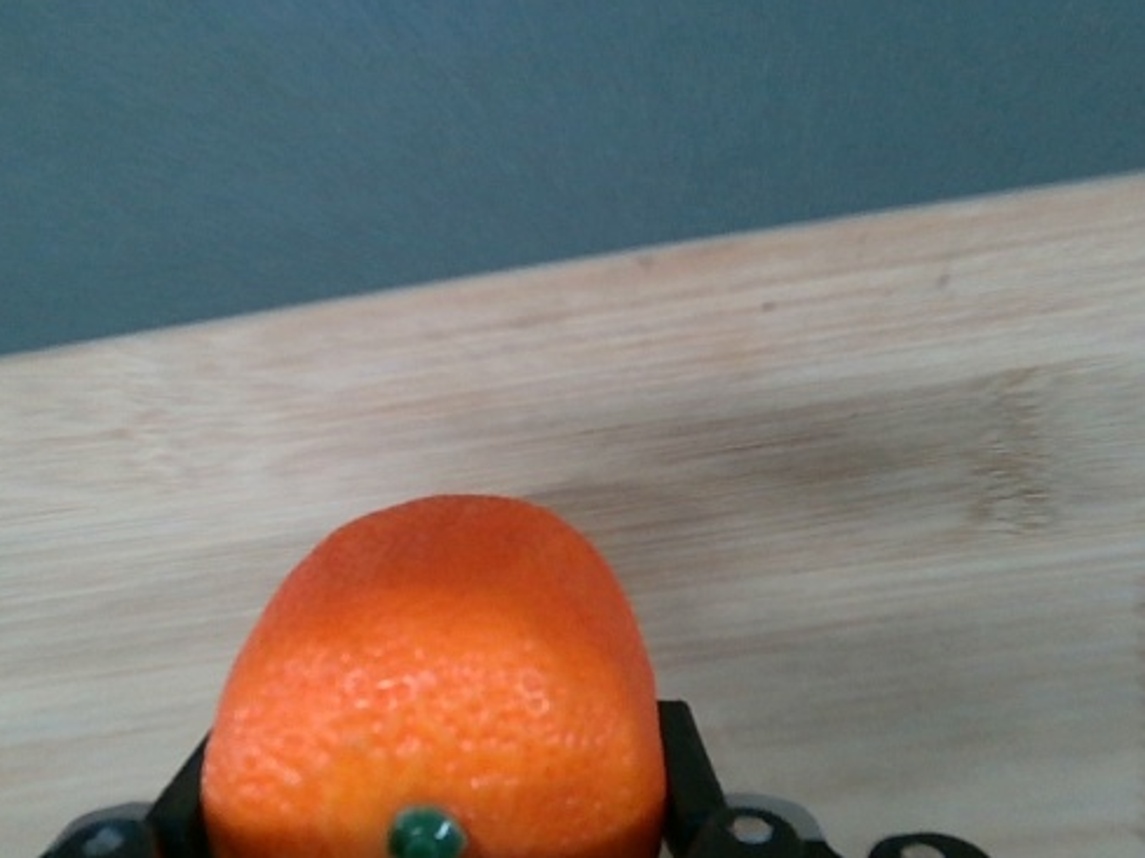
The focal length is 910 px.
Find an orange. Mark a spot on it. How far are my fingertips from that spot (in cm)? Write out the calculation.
Where the fingertips would meet: pixel (459, 782), depth ~ 16.4 cm
Orange: pixel (432, 779), depth ~ 11.0 cm
Ahead = object depth - fingertip depth = 11.0 - 16.4 = -5.4 cm
Right of the fingertips ~ 0.0 cm
Down from the fingertips ~ -2.1 cm
Total distance = sqrt(ahead**2 + right**2 + down**2) = sqrt((-5.4)**2 + 0.0**2 + (-2.1)**2) = 5.8 cm
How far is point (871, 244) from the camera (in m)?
0.184
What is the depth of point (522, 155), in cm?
19.6
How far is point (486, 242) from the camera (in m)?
0.201
